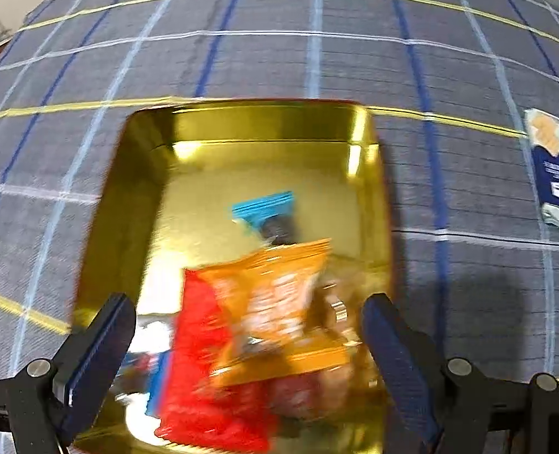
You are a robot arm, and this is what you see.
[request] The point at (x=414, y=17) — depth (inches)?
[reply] around 13.0 inches
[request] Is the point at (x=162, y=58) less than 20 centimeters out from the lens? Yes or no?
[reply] no
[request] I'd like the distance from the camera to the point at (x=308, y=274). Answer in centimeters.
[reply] around 16.6 centimeters
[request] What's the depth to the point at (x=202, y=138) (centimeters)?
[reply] around 26.2 centimeters
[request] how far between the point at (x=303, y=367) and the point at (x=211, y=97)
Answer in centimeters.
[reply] around 24.3 centimeters
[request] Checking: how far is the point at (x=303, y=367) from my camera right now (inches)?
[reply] around 6.2 inches
